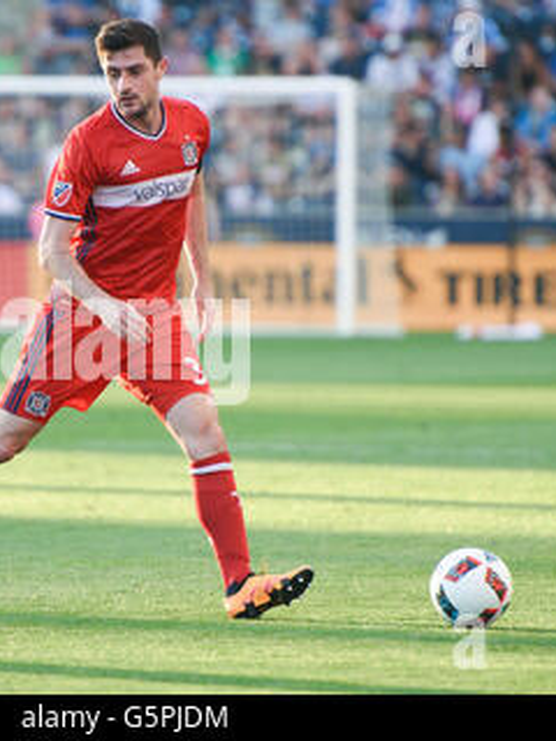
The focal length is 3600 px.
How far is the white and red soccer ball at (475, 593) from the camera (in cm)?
1245.3
